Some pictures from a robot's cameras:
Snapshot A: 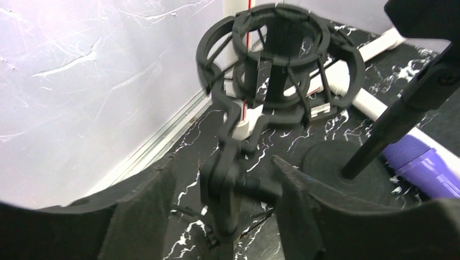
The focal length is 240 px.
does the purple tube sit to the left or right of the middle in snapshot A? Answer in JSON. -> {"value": "right"}
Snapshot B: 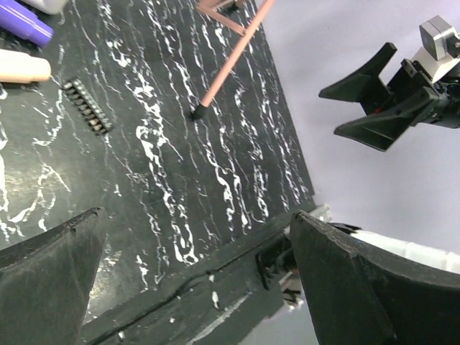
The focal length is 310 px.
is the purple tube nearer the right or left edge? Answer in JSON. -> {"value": "left"}
